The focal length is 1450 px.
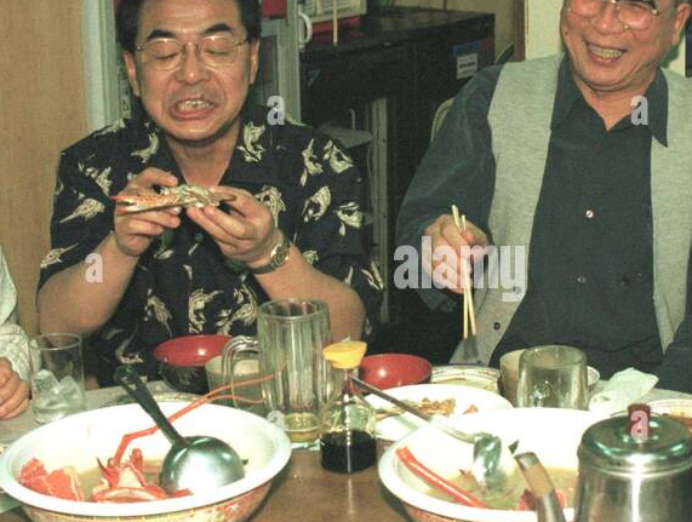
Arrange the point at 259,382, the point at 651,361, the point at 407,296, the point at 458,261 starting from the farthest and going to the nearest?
the point at 407,296 → the point at 651,361 → the point at 458,261 → the point at 259,382

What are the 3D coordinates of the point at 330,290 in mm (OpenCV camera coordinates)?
(-30, 57, 2812)

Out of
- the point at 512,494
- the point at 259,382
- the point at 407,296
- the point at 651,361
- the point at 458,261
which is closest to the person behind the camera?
the point at 512,494

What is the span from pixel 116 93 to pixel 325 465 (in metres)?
2.51

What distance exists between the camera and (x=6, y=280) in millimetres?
2784

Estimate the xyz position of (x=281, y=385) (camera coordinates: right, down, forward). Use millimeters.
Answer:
(-95, 185, 2152)

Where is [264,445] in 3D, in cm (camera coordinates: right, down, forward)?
(-11, 24, 192)

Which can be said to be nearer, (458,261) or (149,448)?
(149,448)

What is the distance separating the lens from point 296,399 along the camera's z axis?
215cm

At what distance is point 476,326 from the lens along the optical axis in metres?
3.17

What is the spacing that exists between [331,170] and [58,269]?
1.94 feet

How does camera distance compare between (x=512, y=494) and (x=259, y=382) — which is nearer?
(x=512, y=494)

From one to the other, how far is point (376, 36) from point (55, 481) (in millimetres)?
3777

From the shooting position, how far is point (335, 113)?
5362 mm

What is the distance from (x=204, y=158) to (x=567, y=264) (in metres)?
0.80

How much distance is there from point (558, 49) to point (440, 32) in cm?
192

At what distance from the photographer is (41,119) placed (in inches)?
164

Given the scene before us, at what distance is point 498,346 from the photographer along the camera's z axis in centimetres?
315

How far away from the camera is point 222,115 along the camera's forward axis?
2909mm

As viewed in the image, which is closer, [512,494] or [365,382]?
[512,494]

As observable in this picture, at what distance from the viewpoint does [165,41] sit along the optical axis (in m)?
2.89

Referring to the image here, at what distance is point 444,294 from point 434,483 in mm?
1304

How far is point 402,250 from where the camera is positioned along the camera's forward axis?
2.98 meters
